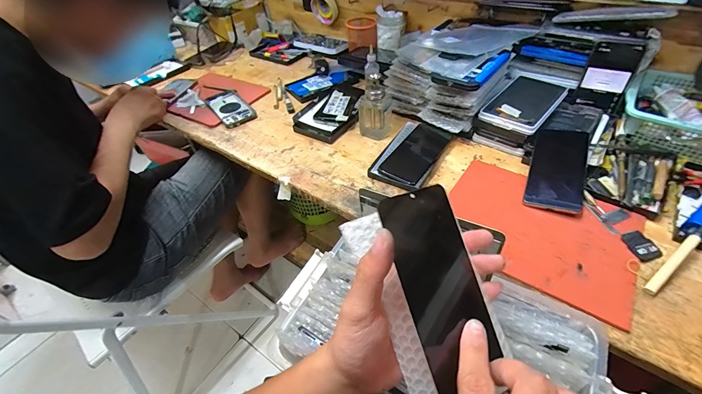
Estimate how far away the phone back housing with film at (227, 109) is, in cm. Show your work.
Edge pixels: (204, 100), (257, 116)
Actual size ≈ 13.6 cm
Apparent size = √((257 - 204)² + (116 - 100)²) = 55 px
Focal length ≈ 320 px
Distance = focal length · actual size / apparent size = 320 · 13.6 / 55 = 79.1 cm
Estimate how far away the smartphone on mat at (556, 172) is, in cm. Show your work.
Edge pixels: (566, 130), (551, 210)
Actual size ≈ 13.0 cm
Apparent size = √((566 - 551)² + (210 - 130)²) = 81 px
Distance = focal length · actual size / apparent size = 320 · 13.0 / 81 = 51.4 cm
